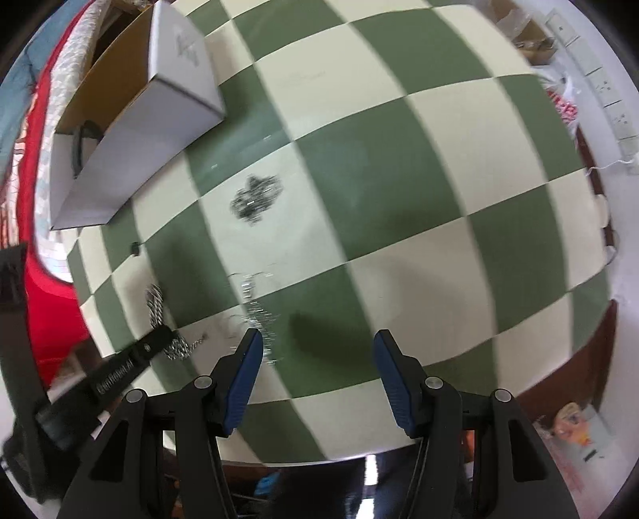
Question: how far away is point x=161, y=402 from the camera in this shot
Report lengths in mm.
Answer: Around 62 millimetres.

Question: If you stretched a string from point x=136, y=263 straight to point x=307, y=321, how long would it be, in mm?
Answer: Around 166 millimetres.

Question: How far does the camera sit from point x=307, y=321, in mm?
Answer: Around 154 millimetres.

